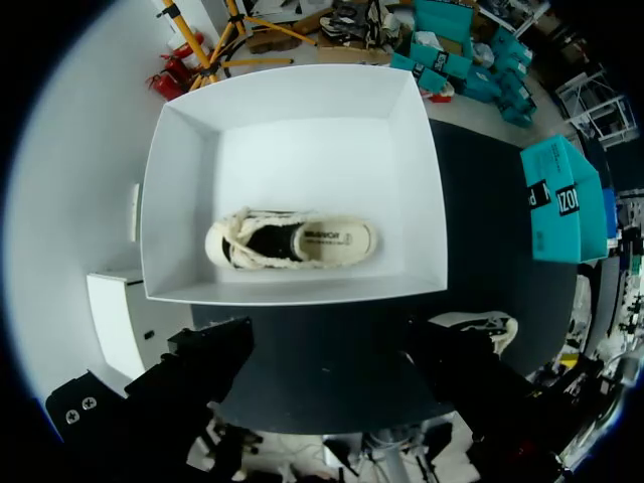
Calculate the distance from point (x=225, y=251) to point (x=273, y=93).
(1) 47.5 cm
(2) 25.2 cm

(2)

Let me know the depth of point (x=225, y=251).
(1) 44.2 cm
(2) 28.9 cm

(2)

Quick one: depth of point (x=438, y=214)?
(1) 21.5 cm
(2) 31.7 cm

(1)

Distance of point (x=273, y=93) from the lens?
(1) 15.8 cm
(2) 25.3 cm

(2)

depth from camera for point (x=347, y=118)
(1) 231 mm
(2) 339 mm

(2)

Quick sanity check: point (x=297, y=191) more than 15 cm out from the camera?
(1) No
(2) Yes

(2)

